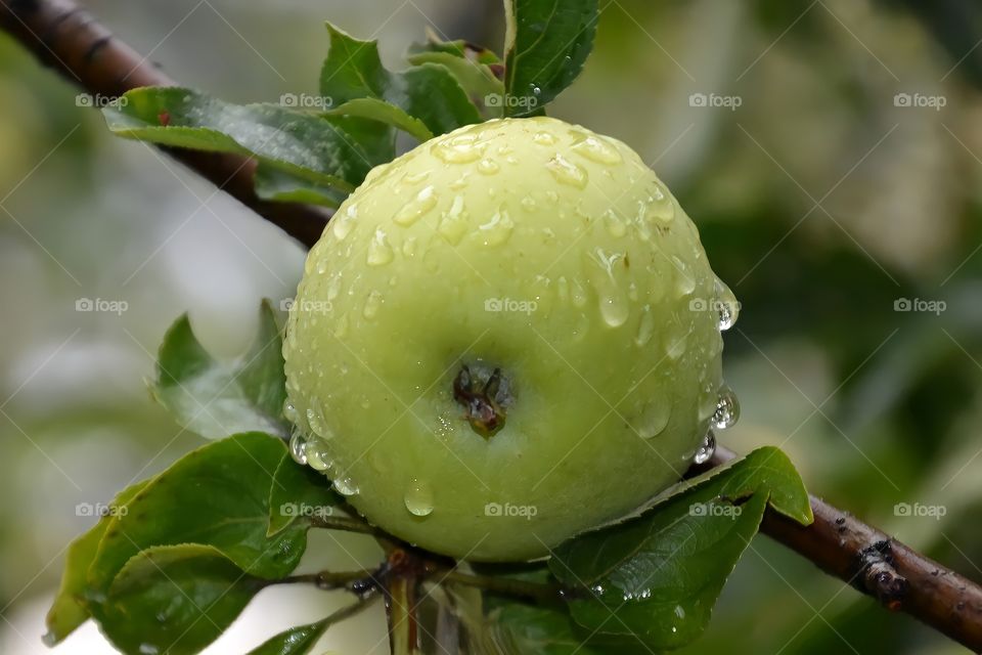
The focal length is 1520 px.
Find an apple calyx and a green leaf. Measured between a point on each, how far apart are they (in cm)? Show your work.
Apple calyx: pixel (482, 398), depth ≈ 21.8 cm
Green leaf: pixel (248, 132), depth ≈ 24.9 cm
Difference across the image ≈ 5.7 cm
Depth difference = 24.9 - 21.8 = 3.1 cm
Straight-line distance = √(difference across the image² + depth difference²) = √(5.7² + 3.1²) = 6.5 cm
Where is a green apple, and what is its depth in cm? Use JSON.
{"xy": [504, 339], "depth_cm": 21.5}
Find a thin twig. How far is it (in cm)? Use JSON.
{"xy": [504, 585], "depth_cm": 24.6}
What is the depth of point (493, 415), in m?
0.22
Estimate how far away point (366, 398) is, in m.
0.22
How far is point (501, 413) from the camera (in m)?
0.22
